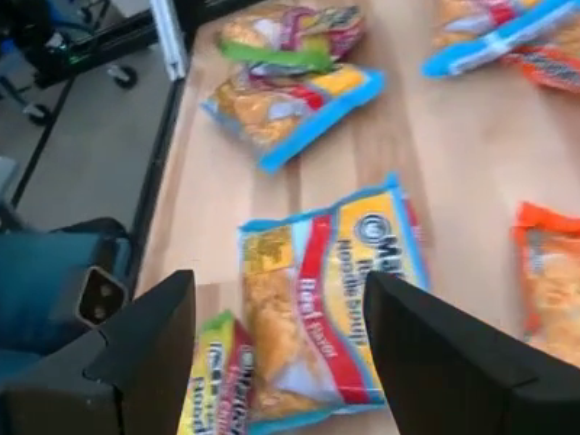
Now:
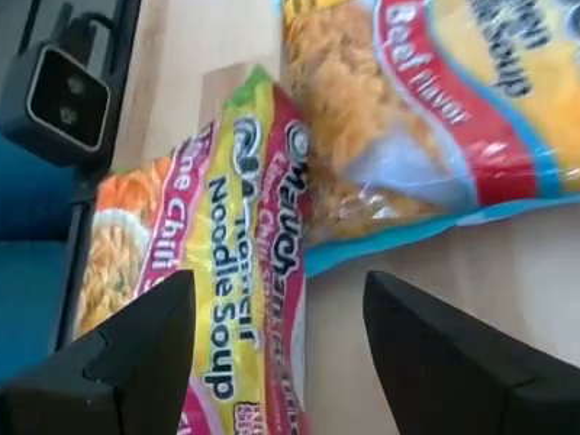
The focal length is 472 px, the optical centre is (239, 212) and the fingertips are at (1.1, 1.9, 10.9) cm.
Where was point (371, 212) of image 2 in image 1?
[285, 404]
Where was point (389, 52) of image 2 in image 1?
[300, 306]
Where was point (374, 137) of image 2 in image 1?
[287, 360]
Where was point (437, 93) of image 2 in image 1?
[321, 338]
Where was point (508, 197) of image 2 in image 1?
[356, 402]
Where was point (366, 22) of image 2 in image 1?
[289, 285]
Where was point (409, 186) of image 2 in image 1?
[305, 391]
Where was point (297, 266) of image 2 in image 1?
out of view
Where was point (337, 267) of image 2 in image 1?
out of view
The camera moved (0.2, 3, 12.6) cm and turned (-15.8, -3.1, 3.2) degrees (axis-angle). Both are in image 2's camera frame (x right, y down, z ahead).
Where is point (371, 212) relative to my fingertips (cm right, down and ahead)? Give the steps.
Match in image 1: (285, 404)
Lens distortion: small
With the camera's turn undone = (285, 404) rotated by (15.8, 3.1, -3.2) degrees = (314, 262)
Shift in x = 314 - 371 = -57 px
Pixels from centre = 314 - 239 = 75 px
Depth = (focal length * move right - pixels from centre * move ahead) / shift = (472 * 0.2 - 75 * 12.6) / (-57) = (94.4 - 945) / (-57) = -850.6 / (-57) = 14.9 cm
Right of the camera = (x - centre x) * depth / focal length = (371 - 239) * 14.9 / 472 = 4.2 cm
Down from the camera = (y - centre y) * depth / focal length = (212 - 212) * 14.9 / 472 = 0.0 cm
From the fingertips = (right, down, depth) - fingertips = (4.2, 0.0, 14.9) - (1.1, 1.9, 10.9) = (3.1, -1.9, 4.0) cm
Between the fingers? no
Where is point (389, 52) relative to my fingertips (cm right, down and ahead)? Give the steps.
Match in image 1: (300, 306)
Lens distortion: small
With the camera's turn undone = (300, 306) rotated by (15.8, 3.1, -3.2) degrees = (327, 171)
Shift in y = 171 - 52 = 119 px
Pixels from centre = 171 - 212 = -41 px
Depth = (focal length * move down - pixels from centre * move ahead) / shift = (472 * 3 - (-41) * 12.6) / 119 = (1416 - (-516.6)) / 119 = 1932.6 / 119 = 16.2 cm
Right of the camera = (x - centre x) * depth / focal length = (389 - 239) * 16.2 / 472 = 5.1 cm
Down from the camera = (y - centre y) * depth / focal length = (52 - 212) * 16.2 / 472 = -5.5 cm
From the fingertips = (right, down, depth) - fingertips = (5.1, -5.5, 16.2) - (1.1, 1.9, 10.9) = (4.0, -7.4, 5.3) cm
Between the fingers? no
